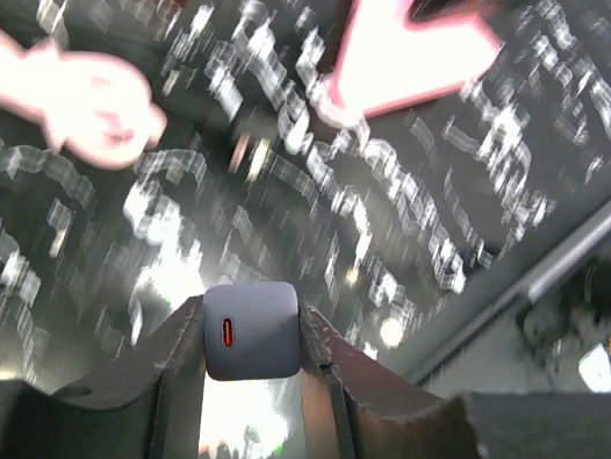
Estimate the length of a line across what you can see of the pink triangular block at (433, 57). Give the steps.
Real span ≈ 11.4 cm
Edges: (345, 33), (484, 72)
Apparent span = √((484 - 345)² + (72 - 33)²) = 144 px
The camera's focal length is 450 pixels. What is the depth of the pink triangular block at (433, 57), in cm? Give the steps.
Depth = focal length × real span / apparent span = 450 × 11.4 / 144 = 35.6 cm
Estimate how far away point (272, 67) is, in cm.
34.8
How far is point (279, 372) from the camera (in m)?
0.13
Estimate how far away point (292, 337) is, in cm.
13.2
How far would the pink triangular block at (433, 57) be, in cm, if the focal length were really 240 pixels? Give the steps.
Depth = focal length × real span / apparent span = 240 × 11.4 / 144 = 19.0 cm
